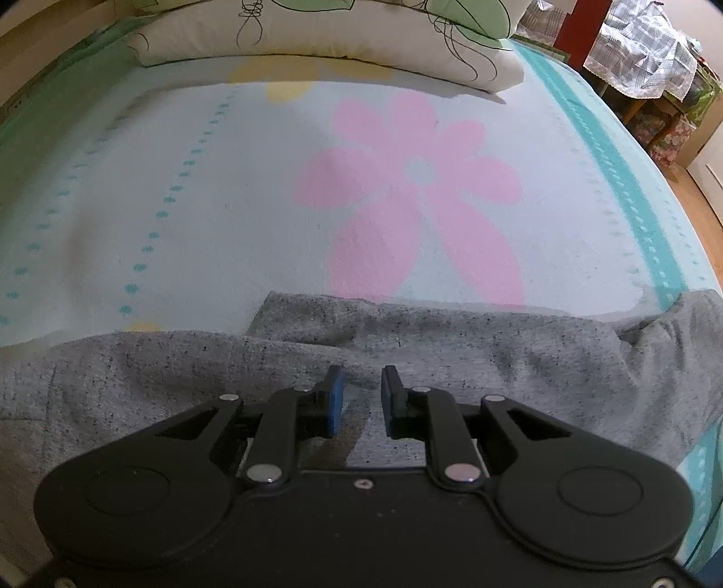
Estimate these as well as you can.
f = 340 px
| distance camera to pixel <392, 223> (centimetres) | 27.7 |
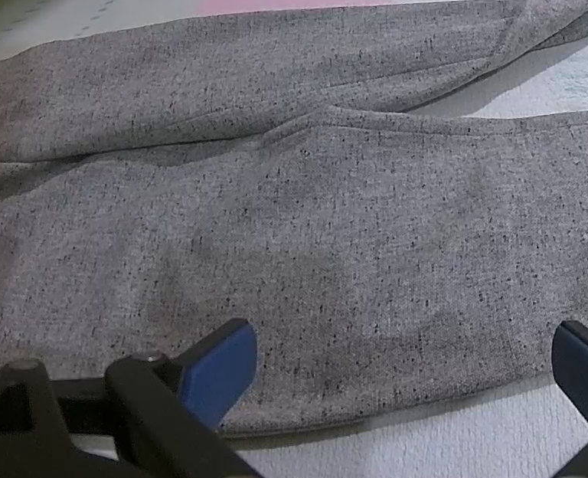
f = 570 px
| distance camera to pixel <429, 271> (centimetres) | 23.1 |
